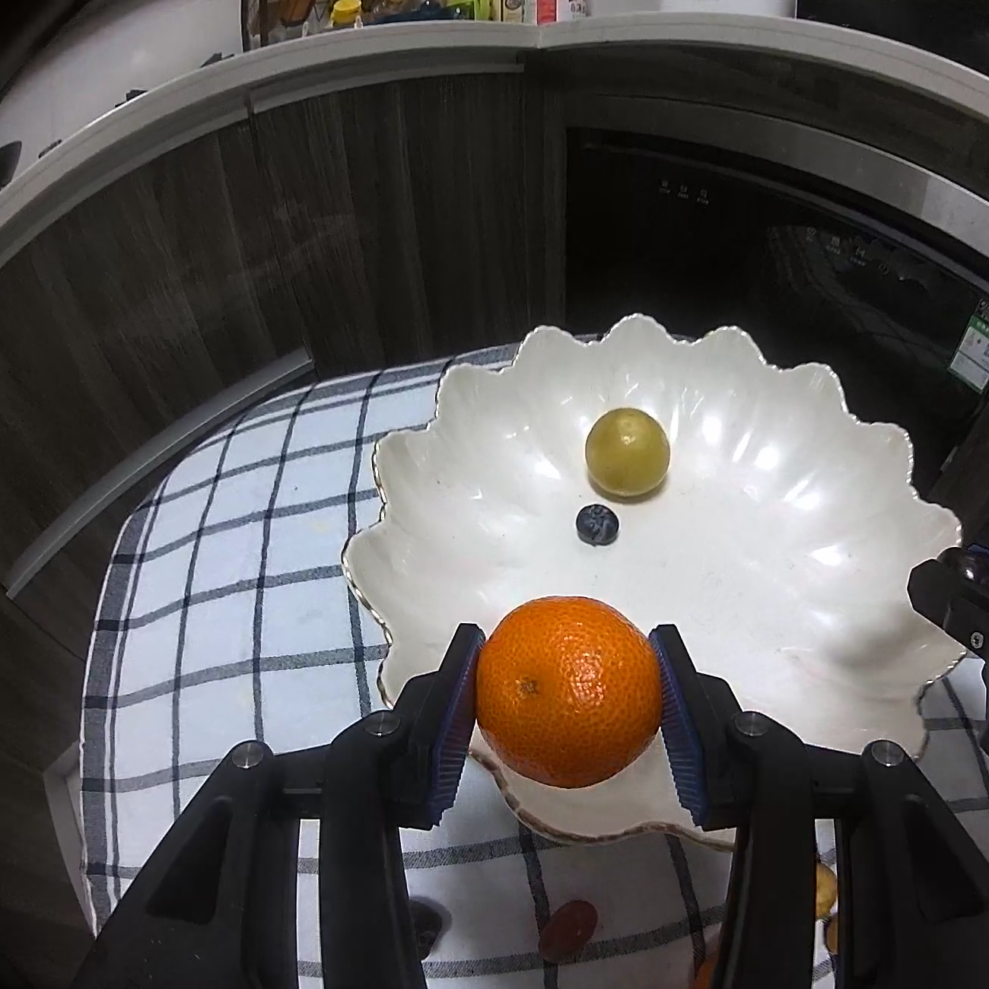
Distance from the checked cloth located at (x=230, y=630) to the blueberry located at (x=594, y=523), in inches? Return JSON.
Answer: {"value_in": 8.6}
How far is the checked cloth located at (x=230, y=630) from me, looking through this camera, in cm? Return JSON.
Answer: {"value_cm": 21.3}
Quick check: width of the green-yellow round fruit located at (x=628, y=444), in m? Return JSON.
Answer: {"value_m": 0.047}
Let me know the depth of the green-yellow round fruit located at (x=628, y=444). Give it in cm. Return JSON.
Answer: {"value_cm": 24.4}
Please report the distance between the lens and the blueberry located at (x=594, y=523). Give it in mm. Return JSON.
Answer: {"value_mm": 243}
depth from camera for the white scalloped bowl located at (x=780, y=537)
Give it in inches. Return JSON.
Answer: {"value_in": 9.9}
